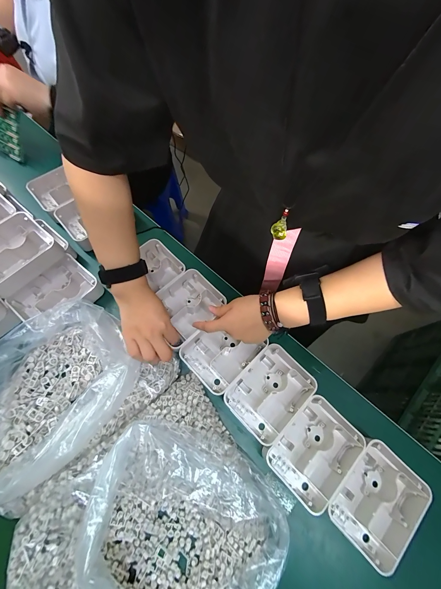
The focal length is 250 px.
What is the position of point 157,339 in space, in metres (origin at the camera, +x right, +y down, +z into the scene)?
(-0.091, 0.065, 0.359)

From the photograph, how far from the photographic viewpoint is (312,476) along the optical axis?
0.370 meters

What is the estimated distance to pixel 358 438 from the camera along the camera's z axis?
366 mm

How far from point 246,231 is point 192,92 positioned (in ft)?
0.665

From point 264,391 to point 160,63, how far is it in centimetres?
42.7

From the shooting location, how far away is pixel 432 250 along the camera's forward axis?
22.8 centimetres

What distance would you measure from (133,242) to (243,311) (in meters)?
0.190

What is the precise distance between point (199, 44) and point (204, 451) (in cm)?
42.7

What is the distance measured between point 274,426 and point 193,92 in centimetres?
43.4

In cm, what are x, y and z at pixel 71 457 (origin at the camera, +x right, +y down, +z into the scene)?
(-18.4, 20.0, 30.7)

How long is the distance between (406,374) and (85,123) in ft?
3.674

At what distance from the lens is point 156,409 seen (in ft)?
1.189

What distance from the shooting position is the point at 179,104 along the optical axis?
235 mm

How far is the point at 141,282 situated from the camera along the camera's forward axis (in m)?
0.369

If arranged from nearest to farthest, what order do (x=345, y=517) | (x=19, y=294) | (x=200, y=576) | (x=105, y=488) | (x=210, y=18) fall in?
(x=210, y=18), (x=105, y=488), (x=200, y=576), (x=345, y=517), (x=19, y=294)

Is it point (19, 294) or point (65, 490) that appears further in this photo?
point (19, 294)

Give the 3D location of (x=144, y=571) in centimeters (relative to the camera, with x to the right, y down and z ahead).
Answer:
(-9.6, 35.1, 31.5)

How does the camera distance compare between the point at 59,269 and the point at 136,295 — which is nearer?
the point at 136,295

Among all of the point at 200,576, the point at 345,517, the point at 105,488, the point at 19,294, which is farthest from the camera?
the point at 19,294

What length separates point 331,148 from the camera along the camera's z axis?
187mm

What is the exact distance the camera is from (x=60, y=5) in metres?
0.182

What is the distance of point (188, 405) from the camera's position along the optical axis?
0.372 meters

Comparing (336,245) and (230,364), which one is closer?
(336,245)
